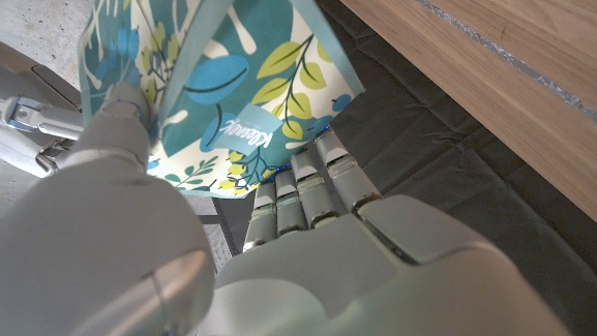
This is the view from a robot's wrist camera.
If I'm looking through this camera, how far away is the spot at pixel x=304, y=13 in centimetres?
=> Approximately 8.2 cm.
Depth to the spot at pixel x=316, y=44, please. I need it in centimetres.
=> Approximately 9.1 cm.
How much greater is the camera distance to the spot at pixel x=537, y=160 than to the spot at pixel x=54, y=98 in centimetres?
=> Approximately 25.6 cm.
